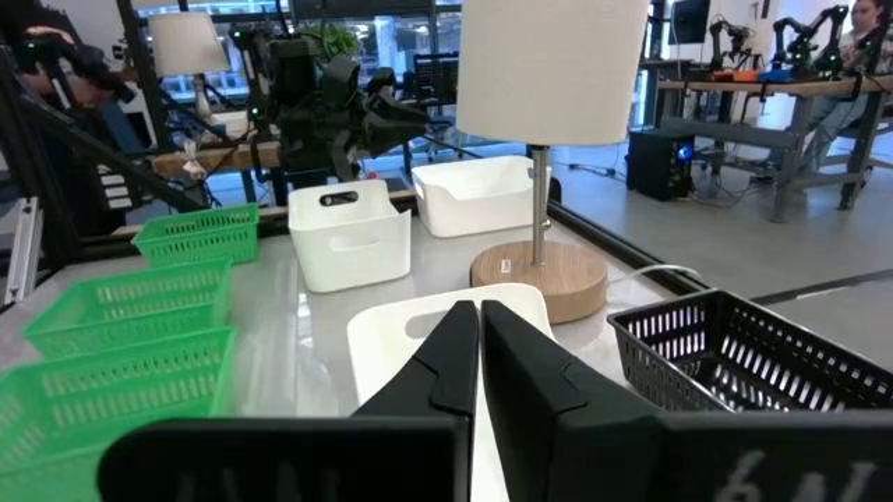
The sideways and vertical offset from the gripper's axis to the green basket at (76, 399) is 0.31 m left and 0.18 m down.
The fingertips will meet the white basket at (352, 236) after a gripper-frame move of 0.11 m left, 0.10 m down and 0.37 m forward.
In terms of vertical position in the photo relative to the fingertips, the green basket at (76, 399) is further down.
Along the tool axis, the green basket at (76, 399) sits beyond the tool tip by 0.20 m.
